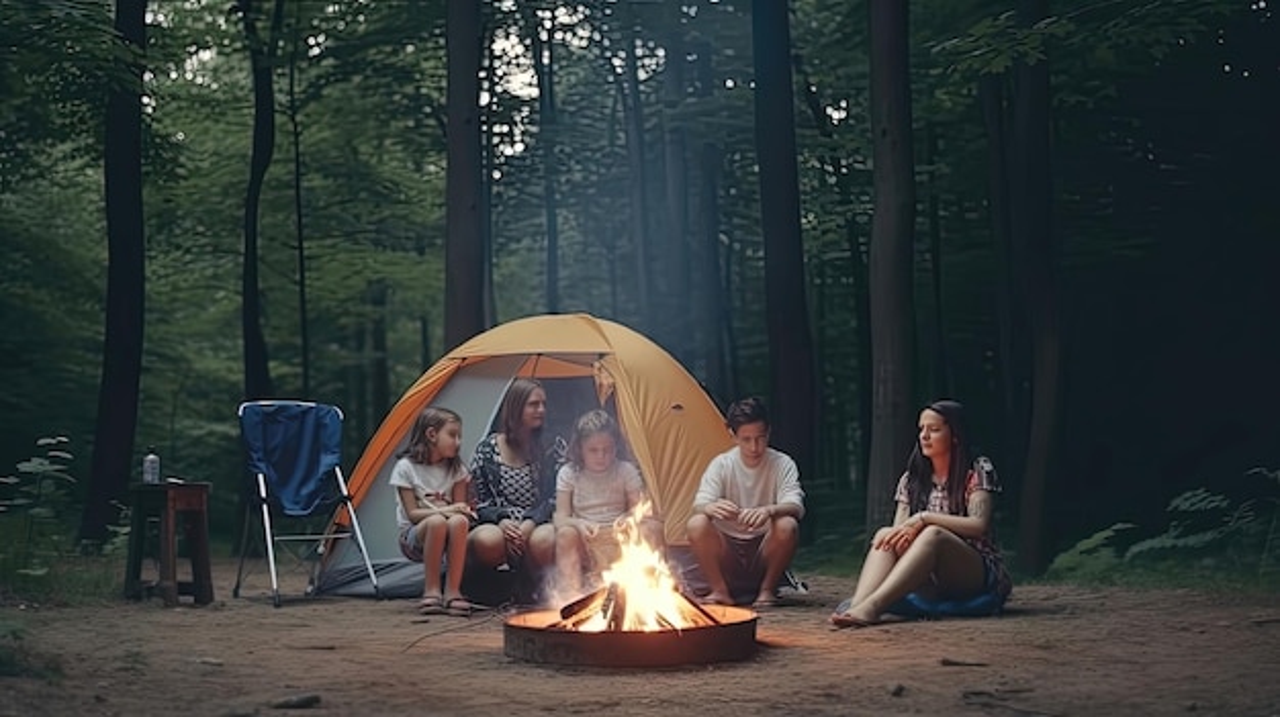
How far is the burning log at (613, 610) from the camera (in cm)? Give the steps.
Edge pixels: (617, 582), (610, 631)
Physical span ≈ 18.0 cm
Span in the image = sqrt((617 - 610)^2 + (631 - 582)^2) = 49 px
Focal length ≈ 1520 px
Distance from the camera = focal length * physical span / span in the image = 1520 * 18.0 / 49 = 558.4 cm
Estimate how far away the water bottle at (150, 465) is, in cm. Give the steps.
Edge pixels: (151, 446), (151, 484)
Physical span ≈ 20.1 cm
Span in the image = 484 - 446 = 38 px
Distance from the camera = focal length * physical span / span in the image = 1520 * 20.1 / 38 = 804.0 cm
